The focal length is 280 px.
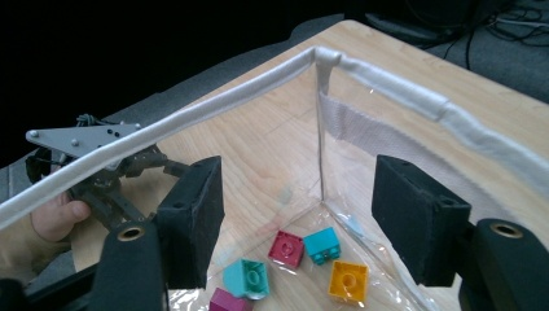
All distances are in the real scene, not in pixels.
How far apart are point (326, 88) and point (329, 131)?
2.9 centimetres

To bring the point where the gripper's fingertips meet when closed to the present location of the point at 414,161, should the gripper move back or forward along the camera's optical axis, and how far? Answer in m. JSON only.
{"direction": "forward", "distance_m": 0.060}

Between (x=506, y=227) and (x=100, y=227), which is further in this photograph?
(x=100, y=227)

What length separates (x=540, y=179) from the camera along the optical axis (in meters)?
0.102

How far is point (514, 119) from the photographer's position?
0.361 m

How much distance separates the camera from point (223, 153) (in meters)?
0.405

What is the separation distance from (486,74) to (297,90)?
1.314m

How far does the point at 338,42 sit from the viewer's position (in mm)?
529

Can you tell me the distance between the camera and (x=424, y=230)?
0.242ft

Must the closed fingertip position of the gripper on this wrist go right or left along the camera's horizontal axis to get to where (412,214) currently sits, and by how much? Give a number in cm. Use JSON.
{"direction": "right", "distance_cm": 3.0}

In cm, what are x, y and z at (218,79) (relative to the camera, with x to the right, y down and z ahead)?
(-28.2, -38.4, 142.2)

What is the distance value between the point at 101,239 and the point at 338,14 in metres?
1.694

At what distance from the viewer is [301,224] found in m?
0.320

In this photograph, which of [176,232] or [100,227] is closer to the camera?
[176,232]

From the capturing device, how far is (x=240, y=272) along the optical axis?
26.6 centimetres

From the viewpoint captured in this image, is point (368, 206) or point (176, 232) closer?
point (176, 232)

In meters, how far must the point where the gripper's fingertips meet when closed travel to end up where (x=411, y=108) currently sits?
0.071

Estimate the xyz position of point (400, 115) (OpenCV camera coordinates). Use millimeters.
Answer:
(178, -56, 395)

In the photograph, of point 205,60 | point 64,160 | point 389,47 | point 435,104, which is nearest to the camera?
point 435,104

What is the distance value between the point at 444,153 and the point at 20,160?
5.206 feet

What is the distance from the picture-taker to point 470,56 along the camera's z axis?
1.406 metres

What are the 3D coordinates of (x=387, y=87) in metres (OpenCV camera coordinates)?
(0.058, -0.035, 0.144)

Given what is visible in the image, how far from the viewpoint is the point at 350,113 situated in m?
0.180

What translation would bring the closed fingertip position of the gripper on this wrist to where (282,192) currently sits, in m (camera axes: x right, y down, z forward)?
(0.002, 0.039, 0.237)

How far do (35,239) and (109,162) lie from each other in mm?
248

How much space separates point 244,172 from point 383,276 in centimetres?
20.4

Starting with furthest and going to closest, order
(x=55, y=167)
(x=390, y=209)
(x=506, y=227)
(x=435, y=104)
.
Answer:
(x=55, y=167)
(x=435, y=104)
(x=390, y=209)
(x=506, y=227)
